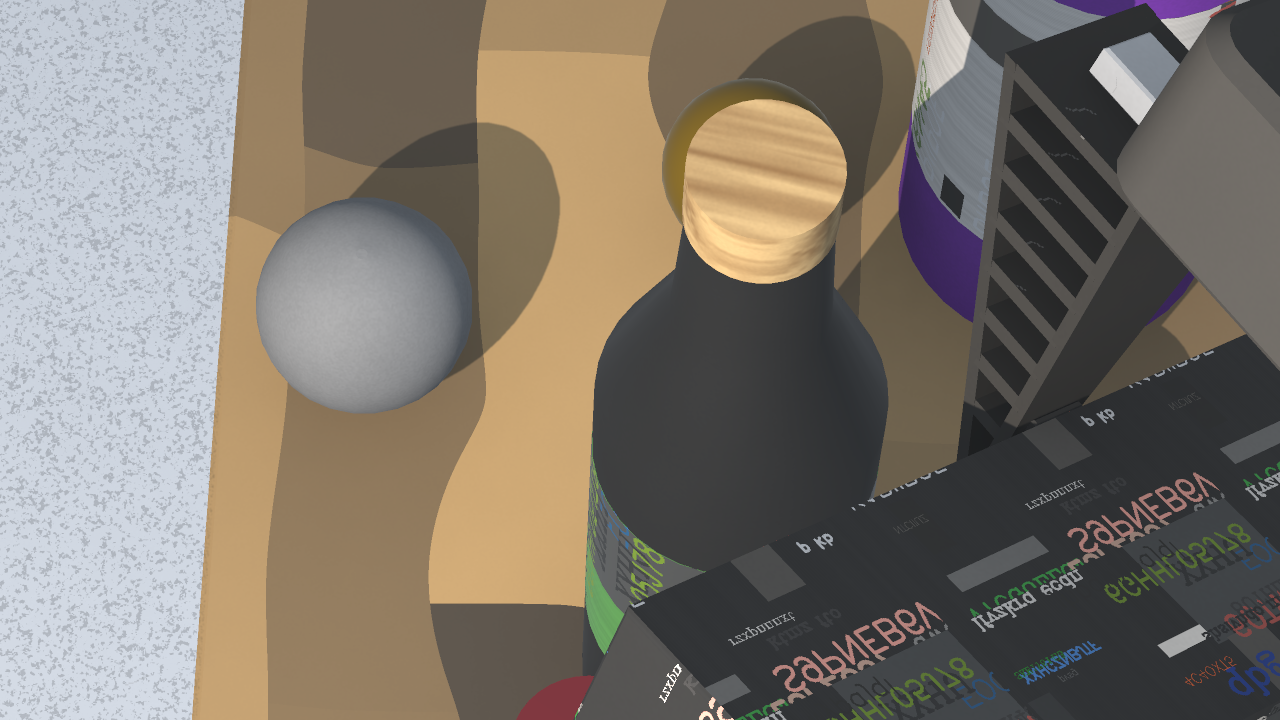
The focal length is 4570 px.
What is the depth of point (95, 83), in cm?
192.2
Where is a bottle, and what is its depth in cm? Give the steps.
Position in the image: (732, 373)
Edges: (595, 383), (887, 397)
Size in the image = √((887 − 595)² + (397 − 383)²) = 292 px
Physical size ≈ 5.9 cm
Distance = focal length × physical size / size in the image = 4570 × 5.9 / 292 = 92.3 cm
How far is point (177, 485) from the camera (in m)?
1.838
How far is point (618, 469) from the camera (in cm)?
92.4
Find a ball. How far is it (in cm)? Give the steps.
Position in the image: (364, 305)
Edges: (256, 305), (471, 305)
Size in the image = 471 − 256 = 215 px
Physical size ≈ 4.9 cm
Distance = focal length × physical size / size in the image = 4570 × 4.9 / 215 = 104.2 cm
